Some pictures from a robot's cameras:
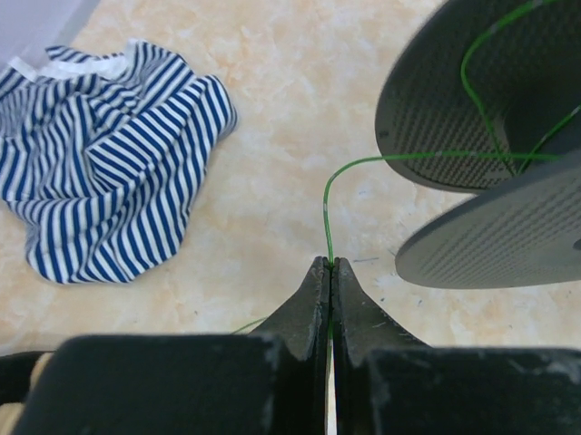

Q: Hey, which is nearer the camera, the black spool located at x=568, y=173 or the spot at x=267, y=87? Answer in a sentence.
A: Comparing the black spool located at x=568, y=173 and the spot at x=267, y=87, the smaller distance from the camera belongs to the black spool located at x=568, y=173.
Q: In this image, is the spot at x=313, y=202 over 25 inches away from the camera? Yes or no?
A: no
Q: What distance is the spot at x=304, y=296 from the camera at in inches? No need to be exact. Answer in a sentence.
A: Judging by eye, the spot at x=304, y=296 is 4 inches from the camera.
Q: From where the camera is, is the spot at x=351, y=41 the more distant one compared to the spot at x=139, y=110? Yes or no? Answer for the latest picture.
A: yes
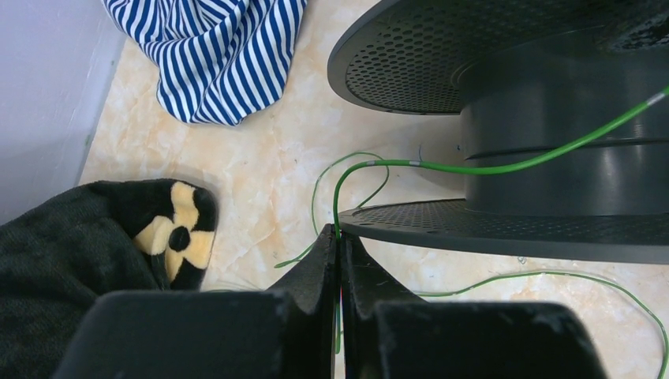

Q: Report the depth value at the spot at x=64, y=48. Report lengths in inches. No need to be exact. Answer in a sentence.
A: The spot at x=64, y=48 sits 14 inches from the camera.
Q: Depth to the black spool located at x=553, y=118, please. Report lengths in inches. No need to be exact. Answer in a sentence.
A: The depth of the black spool located at x=553, y=118 is 4 inches.
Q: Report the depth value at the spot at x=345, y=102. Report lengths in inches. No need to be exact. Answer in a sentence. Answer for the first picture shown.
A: The scene depth at the spot at x=345, y=102 is 16 inches.
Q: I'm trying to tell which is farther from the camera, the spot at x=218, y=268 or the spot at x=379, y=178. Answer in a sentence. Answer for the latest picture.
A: Between the spot at x=379, y=178 and the spot at x=218, y=268, the one that lies farther from the camera is the spot at x=218, y=268.
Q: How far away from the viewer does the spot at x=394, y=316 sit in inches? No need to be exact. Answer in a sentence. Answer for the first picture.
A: The spot at x=394, y=316 appears at a camera distance of 14 inches.
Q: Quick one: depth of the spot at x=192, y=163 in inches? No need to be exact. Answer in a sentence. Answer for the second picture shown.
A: Looking through the camera, the spot at x=192, y=163 is about 13 inches away.
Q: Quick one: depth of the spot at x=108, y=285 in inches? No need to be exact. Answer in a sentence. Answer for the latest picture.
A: The z-distance from the camera to the spot at x=108, y=285 is 12 inches.
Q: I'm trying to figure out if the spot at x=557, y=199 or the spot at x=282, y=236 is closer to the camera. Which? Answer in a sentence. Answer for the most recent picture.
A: The nearer to the camera, of the spot at x=557, y=199 and the spot at x=282, y=236, is the spot at x=557, y=199.
